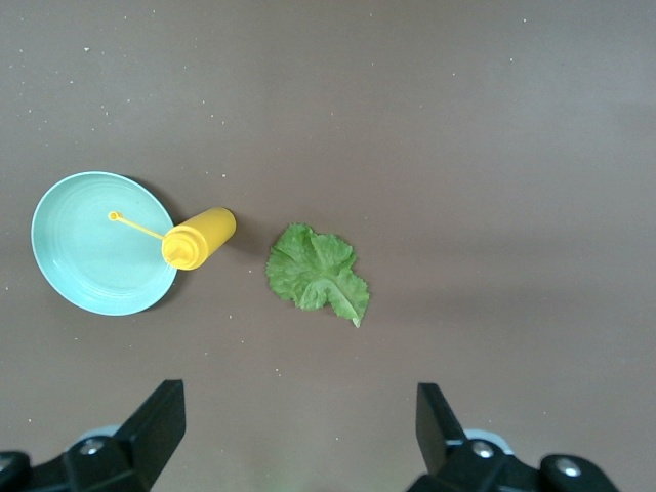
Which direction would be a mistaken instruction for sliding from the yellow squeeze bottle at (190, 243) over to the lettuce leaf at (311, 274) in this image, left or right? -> left
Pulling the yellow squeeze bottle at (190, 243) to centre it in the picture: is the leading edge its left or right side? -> right
